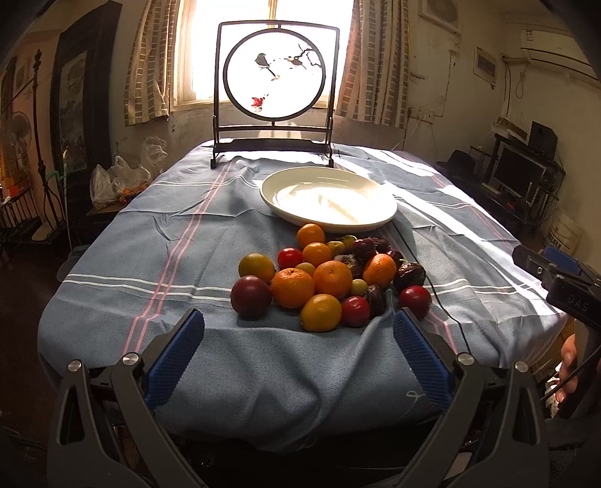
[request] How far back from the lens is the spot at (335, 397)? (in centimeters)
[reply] about 14.4 centimeters
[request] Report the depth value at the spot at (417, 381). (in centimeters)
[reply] about 15.2 centimeters
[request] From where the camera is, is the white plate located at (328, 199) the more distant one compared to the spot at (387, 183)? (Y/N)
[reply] N
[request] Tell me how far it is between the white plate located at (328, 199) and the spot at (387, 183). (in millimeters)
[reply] about 235 millimeters
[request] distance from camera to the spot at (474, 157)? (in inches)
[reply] about 48.0 inches
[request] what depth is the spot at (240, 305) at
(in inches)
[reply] about 8.3 inches
